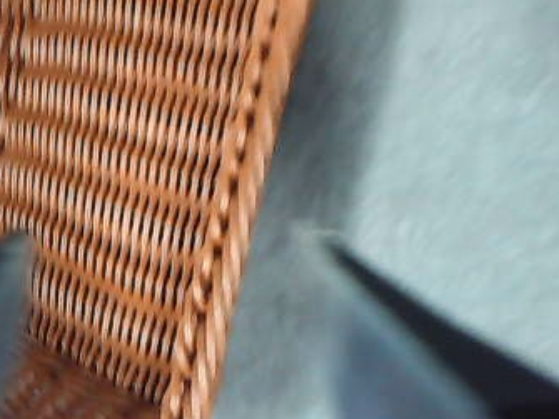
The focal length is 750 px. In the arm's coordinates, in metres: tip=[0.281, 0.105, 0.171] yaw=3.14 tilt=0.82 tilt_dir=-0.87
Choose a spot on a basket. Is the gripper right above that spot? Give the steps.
Basket: at (115, 85)
Going straight down, the gripper lands at: (184, 280)
Gap right in the image ≈ -0.122 m
Gap up in the image ≈ 0.076 m
Image right, in the arm's axes = (cos(yaw), sin(yaw)) = (cos(3.14), sin(3.14)) = (-1.000, 0.002)
Image up, in the arm's axes = (-sin(yaw), cos(yaw)) = (-0.002, -1.000)
Move = gap right * image right + gap up * image up = -0.122 * (-1.000, 0.002) + 0.076 * (-0.002, -1.000) = (0.122, -0.076) m
Goal = tip + move = (0.281, 0.105) + (0.122, -0.076) = (0.403, 0.029) m
Length of the move = sqrt(0.122^2 + (-0.076)^2) = 0.144 m
Lined up (within 0.02 m)? 0.144 >= 0.02, so no
